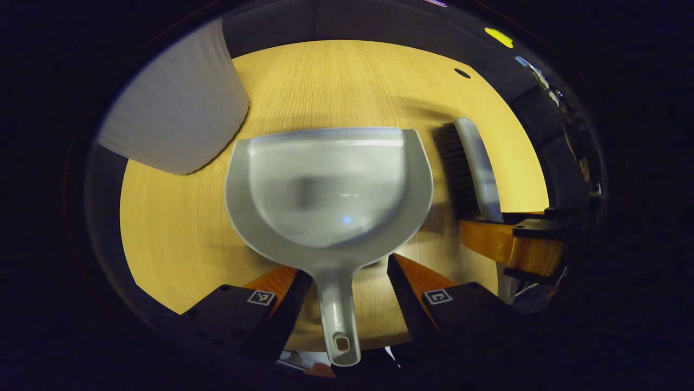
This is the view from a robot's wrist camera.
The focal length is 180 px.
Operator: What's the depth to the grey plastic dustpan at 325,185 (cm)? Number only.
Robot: 15.0
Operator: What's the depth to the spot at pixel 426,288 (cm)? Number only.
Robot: 8.1
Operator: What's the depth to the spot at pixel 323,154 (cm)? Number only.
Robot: 14.9
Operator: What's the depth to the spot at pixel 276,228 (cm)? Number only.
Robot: 14.1
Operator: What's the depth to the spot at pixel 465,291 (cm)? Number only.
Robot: 6.5
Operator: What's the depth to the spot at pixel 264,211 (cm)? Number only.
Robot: 14.2
